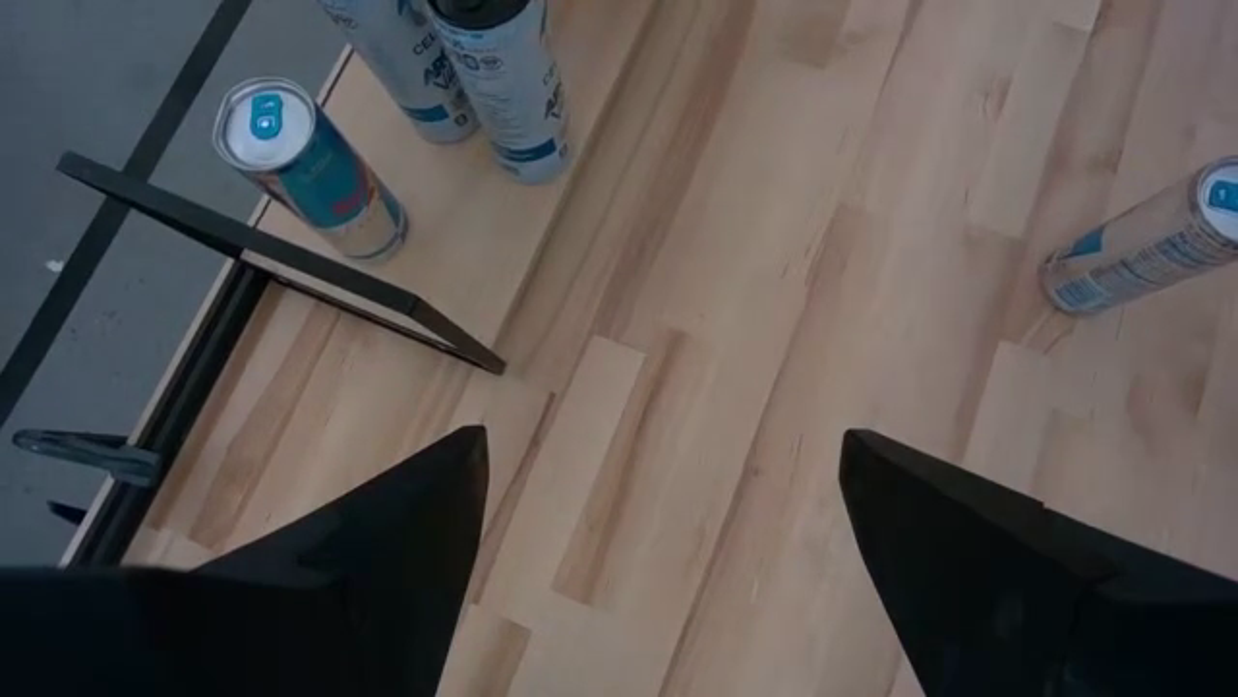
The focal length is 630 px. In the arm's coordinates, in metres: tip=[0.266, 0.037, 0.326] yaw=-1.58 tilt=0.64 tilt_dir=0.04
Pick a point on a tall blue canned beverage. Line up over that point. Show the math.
Tall blue canned beverage: at (1171, 239)
Going straight down, the gripper lands at: (659, 521)
Gap right in the picture ≈ 0.277 m
Gap up in the picture ≈ 0.141 m
Picture right, in the arm's axes = (cos(yaw), sin(yaw)) = (cos(-1.58), sin(-1.58)) = (-0.009, -1.000)
Picture up, in the arm's axes = (-sin(yaw), cos(yaw)) = (1.000, -0.009)
Move = gap right × picture right + gap up × picture up = 0.277 × (-0.009, -1.000) + 0.141 × (1.000, -0.009) = (0.139, -0.278) m
Goal = tip + move = (0.266, 0.037) + (0.139, -0.278) = (0.405, -0.241) m
Distance to move = √(0.139² + (-0.278)²) = 0.311 m
Lined up before moving (within 0.02 m)? 0.311 ≥ 0.02, so no
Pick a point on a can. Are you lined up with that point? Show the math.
Can: at (281, 144)
Going straight down, the gripper lands at: (659, 521)
Gap right in the picture ≈ -0.186 m
Gap up in the picture ≈ 0.174 m
Picture right, in the arm's axes = (cos(yaw), sin(yaw)) = (cos(-1.58), sin(-1.58)) = (-0.009, -1.000)
Picture up, in the arm's axes = (-sin(yaw), cos(yaw)) = (1.000, -0.009)
Move = gap right × picture right + gap up × picture up = -0.186 × (-0.009, -1.000) + 0.174 × (1.000, -0.009) = (0.176, 0.184) m
Goal = tip + move = (0.266, 0.037) + (0.176, 0.184) = (0.442, 0.221) m
Distance to move = √(0.176² + 0.184²) = 0.255 m
Lined up (within 0.02 m)? 0.255 ≥ 0.02, so no
